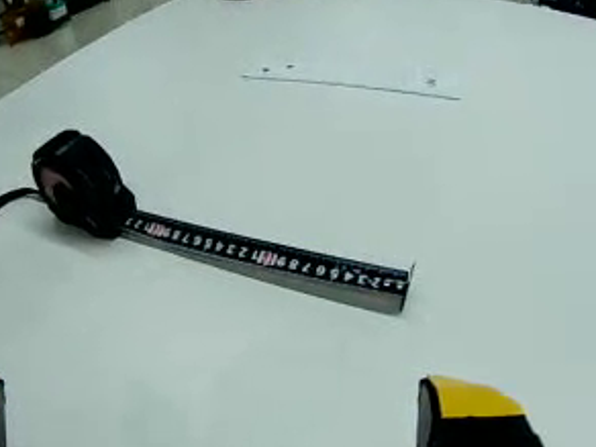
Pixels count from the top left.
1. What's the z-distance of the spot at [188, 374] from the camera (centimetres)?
Approx. 25.4 cm.
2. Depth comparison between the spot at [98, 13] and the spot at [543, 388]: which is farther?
The spot at [98, 13].
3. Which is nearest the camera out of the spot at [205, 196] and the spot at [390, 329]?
The spot at [390, 329].
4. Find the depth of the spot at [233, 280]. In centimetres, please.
Approx. 31.0 cm.
